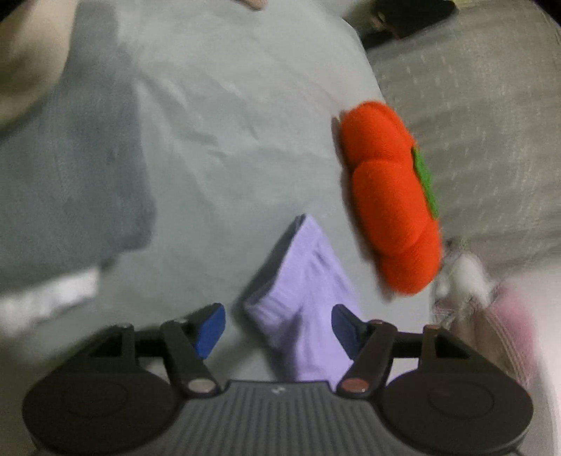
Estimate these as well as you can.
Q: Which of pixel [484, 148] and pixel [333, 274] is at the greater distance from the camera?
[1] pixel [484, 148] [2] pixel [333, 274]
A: [1] pixel [484, 148]
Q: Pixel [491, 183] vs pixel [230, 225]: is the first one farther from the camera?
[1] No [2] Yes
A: [2] Yes
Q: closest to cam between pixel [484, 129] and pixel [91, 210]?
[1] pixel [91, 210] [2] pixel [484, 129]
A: [1] pixel [91, 210]
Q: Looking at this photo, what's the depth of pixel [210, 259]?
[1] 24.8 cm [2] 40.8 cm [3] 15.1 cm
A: [3] 15.1 cm
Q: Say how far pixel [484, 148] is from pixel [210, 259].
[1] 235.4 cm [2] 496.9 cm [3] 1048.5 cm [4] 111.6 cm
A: [1] 235.4 cm
